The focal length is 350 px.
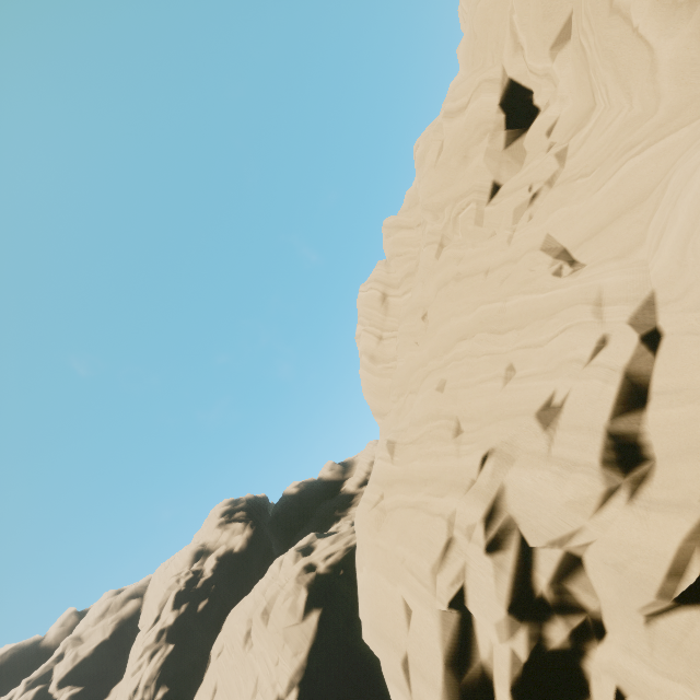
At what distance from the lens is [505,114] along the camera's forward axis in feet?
50.1

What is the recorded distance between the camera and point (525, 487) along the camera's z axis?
8.85 m

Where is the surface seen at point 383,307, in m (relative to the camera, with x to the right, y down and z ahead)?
(2.42, -3.06, 25.42)

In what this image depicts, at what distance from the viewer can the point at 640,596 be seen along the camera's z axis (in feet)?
23.3

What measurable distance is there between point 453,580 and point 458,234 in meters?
14.8

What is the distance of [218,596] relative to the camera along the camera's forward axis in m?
60.6

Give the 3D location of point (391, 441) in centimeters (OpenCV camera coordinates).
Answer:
(173, 385, 1477)

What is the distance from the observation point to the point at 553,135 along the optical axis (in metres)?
14.4

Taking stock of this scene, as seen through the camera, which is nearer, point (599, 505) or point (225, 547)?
point (599, 505)

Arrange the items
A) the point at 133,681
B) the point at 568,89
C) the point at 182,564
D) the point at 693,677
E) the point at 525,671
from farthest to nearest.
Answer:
the point at 182,564 > the point at 133,681 > the point at 568,89 > the point at 525,671 > the point at 693,677

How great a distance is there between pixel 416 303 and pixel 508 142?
28.1 feet

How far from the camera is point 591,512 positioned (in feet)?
26.1

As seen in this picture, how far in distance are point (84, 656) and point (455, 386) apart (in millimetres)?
90484

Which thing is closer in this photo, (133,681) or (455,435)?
(455,435)

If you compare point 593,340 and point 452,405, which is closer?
point 593,340

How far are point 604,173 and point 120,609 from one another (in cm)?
9797

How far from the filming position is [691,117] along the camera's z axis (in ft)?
31.4

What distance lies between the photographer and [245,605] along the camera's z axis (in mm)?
52312

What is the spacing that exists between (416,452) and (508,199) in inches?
445

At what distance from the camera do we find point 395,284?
25.3 meters

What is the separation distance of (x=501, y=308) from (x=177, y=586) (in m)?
75.7

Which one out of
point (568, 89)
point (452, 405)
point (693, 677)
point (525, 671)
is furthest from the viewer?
point (568, 89)

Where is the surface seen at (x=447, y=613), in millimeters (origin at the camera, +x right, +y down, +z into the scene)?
(2764, 7428, 9883)
